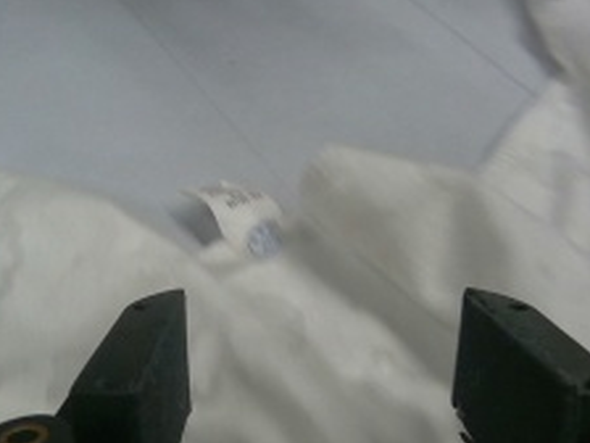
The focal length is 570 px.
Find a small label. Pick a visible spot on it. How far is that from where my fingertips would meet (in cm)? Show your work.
Where the fingertips would meet: at (315, 343), depth ≈ 11.2 cm
Small label: at (246, 209), depth ≈ 17.2 cm
Ahead = object depth - fingertip depth = 17.2 - 11.2 = 6.0 cm
Right of the fingertips ≈ -1.6 cm
Down from the fingertips ≈ -3.6 cm
Total distance = √(ahead² + right² + down²) = √(6.0² + (-1.6)² + (-3.6)²) = 7.2 cm
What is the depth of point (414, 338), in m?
0.149
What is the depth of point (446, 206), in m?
0.170
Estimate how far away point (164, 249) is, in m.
0.162
